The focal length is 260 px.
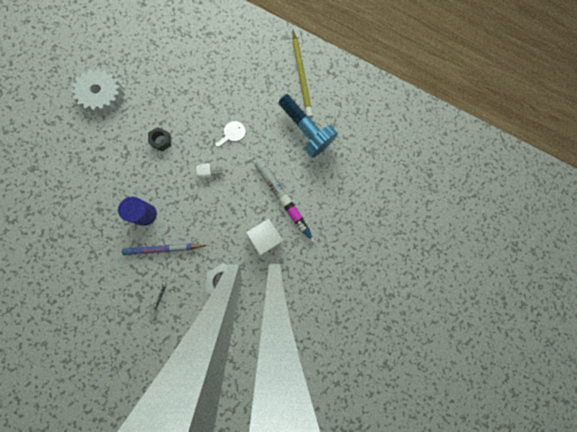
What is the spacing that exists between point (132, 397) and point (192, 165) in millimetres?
288

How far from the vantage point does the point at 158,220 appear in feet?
1.11

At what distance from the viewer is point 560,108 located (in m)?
1.21

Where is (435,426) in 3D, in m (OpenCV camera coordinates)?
(0.185, 0.264, 0.327)

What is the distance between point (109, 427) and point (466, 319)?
457 millimetres

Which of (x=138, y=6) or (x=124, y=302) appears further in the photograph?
(x=138, y=6)

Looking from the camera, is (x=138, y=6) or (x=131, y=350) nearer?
(x=131, y=350)

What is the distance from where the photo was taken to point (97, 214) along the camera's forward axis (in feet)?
1.09

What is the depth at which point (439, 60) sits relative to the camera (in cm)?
119.5

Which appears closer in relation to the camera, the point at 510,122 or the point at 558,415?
the point at 558,415

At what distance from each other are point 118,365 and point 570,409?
1.902 feet

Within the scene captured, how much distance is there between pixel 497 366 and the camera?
0.35 meters

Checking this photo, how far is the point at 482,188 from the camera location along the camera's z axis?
0.39 m

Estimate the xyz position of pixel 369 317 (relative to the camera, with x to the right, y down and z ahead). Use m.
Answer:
(0.106, 0.133, 0.342)

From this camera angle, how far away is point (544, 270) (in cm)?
37.8

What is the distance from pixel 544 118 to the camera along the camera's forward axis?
119.5 centimetres

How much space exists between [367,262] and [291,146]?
19.4 cm
